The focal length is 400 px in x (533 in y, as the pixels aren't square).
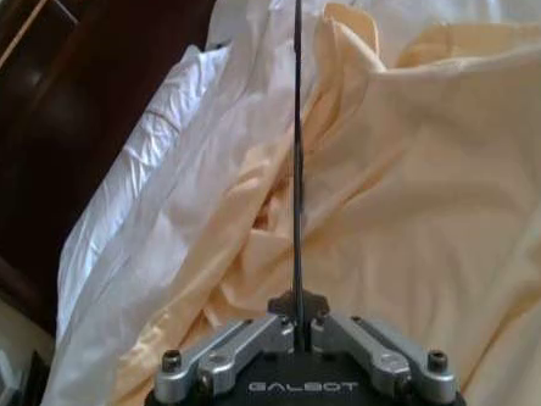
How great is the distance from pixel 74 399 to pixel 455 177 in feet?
1.991

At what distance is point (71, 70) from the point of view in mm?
1400

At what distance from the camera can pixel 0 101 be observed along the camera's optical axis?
52.51 inches

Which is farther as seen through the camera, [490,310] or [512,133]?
[512,133]

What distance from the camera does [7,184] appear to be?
1.372 meters

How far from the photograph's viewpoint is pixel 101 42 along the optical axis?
1.426 metres

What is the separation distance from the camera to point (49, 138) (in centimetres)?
140.3

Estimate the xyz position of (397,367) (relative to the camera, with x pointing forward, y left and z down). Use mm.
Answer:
(134, -43, 41)

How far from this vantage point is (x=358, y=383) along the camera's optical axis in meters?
0.137

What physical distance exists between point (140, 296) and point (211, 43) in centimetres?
103.5

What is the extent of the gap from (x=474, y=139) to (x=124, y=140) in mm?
1392

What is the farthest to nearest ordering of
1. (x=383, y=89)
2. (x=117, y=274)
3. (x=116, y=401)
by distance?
1. (x=117, y=274)
2. (x=116, y=401)
3. (x=383, y=89)

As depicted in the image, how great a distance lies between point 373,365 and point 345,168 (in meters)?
0.304

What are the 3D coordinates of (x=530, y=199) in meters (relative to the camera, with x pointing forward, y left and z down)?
(0.250, -0.166, -0.002)

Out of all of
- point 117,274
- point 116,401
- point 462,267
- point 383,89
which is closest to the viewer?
point 462,267

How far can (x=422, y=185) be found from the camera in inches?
13.08

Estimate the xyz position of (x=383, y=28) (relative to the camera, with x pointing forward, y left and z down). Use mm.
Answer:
(502, -146, -169)

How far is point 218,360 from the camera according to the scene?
143mm

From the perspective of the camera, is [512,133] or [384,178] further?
[384,178]

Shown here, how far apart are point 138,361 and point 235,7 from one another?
1042 millimetres

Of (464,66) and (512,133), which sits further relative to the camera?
(464,66)

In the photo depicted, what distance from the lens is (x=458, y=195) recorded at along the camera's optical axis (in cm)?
29.7

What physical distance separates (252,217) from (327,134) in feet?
0.405
